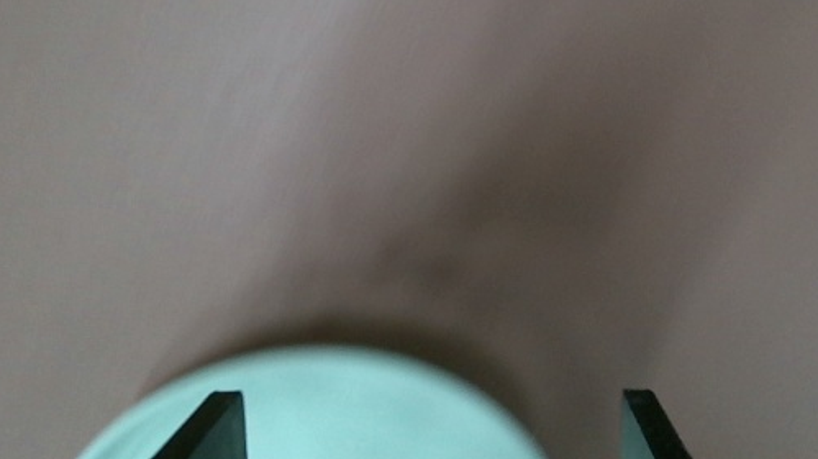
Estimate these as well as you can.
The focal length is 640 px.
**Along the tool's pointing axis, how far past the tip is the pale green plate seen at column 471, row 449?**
7.4 cm ahead.

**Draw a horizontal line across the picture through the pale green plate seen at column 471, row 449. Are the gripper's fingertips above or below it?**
In the picture, the gripper's fingertips are above the pale green plate seen at column 471, row 449.

